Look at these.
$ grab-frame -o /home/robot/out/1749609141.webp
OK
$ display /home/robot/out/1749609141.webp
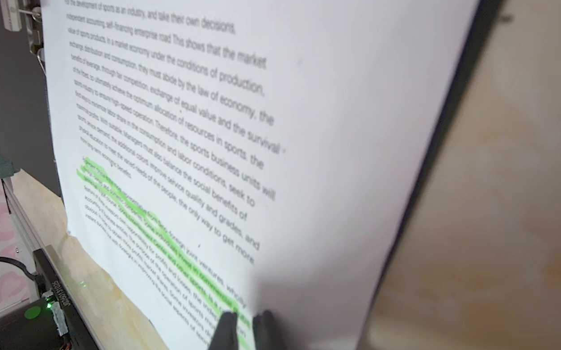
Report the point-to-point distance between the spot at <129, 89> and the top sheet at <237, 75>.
About 6.4 cm.
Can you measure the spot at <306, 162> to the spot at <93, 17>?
About 11.9 cm.
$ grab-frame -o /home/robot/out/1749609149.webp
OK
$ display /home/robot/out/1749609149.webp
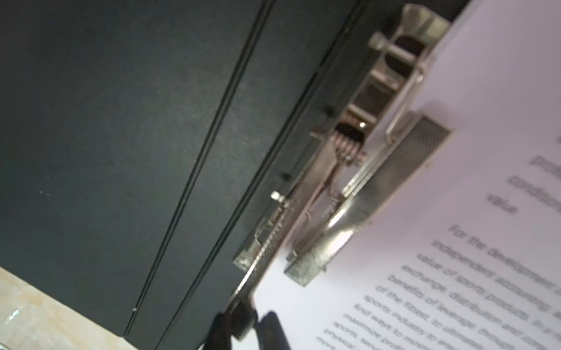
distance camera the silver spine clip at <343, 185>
About 9.2 cm.
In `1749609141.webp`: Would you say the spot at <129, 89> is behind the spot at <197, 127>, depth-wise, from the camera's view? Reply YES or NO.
YES.
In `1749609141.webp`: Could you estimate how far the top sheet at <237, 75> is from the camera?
About 7.9 cm.
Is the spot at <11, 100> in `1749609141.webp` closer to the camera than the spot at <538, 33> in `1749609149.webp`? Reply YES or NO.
NO.
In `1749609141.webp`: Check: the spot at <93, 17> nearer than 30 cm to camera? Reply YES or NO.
YES.
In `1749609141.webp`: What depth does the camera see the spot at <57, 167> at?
About 21.1 cm.
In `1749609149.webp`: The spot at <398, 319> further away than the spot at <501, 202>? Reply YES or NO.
YES.
